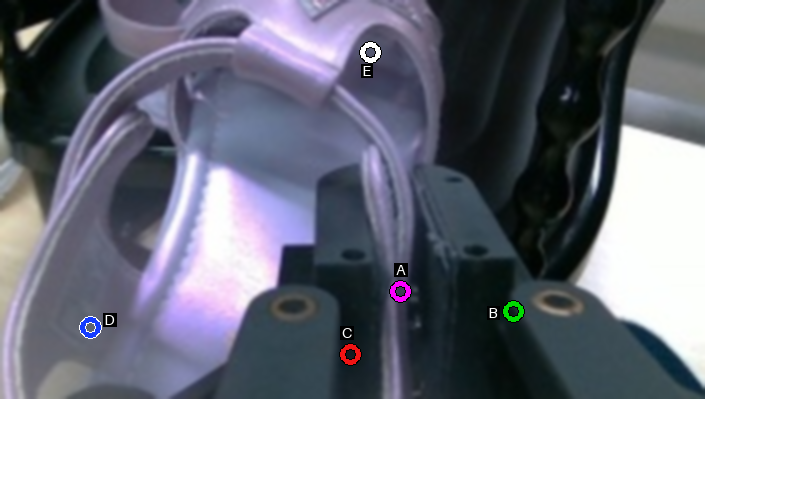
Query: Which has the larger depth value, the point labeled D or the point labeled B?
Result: Probably the point labeled D.
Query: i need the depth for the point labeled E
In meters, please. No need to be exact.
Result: Its depth is about 0.13 m.
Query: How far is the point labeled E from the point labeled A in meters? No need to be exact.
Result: Somewhere around 0.06 m.
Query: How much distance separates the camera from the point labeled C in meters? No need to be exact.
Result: Approximately 0.08 m.
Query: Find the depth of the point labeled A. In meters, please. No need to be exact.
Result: 0.09 m, roughly.
